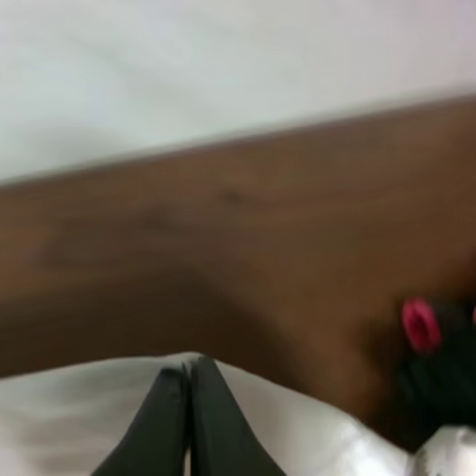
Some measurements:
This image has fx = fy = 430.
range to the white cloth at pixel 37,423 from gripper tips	0.17 m.
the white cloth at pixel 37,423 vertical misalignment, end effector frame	0.11 m down.
